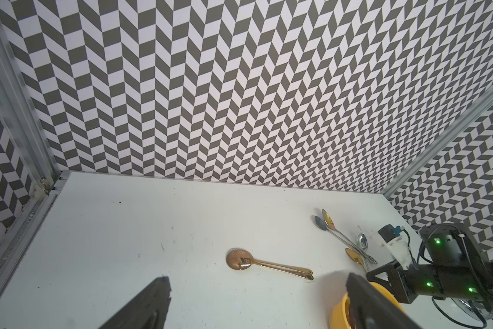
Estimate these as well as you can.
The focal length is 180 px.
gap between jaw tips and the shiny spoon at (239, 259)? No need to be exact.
About 33 centimetres straight-line.
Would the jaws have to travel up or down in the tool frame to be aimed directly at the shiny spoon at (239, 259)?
Shift down.
